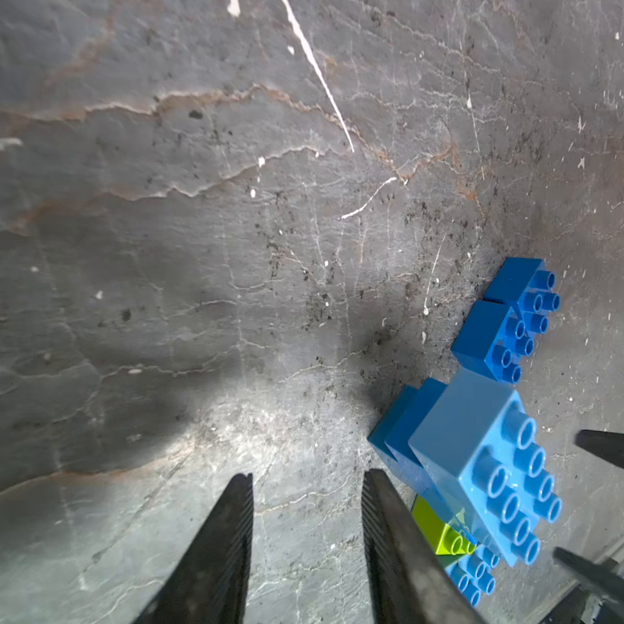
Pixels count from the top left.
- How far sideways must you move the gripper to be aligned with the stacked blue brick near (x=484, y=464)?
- 0.052 metres right
